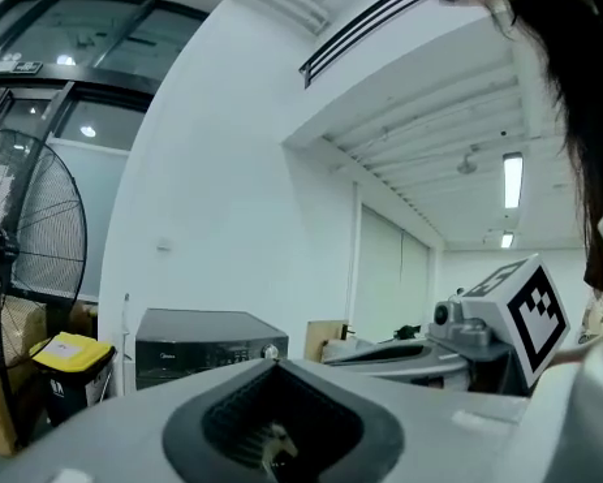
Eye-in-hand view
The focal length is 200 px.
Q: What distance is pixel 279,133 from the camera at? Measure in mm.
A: ~1798 mm
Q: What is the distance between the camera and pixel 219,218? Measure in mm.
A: ~1363 mm
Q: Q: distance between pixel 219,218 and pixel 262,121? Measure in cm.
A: ~103.5 cm
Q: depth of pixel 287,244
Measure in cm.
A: ~172.4 cm
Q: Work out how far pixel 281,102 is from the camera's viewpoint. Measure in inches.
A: ~73.4 in
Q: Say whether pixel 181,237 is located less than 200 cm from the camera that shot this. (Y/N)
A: Y
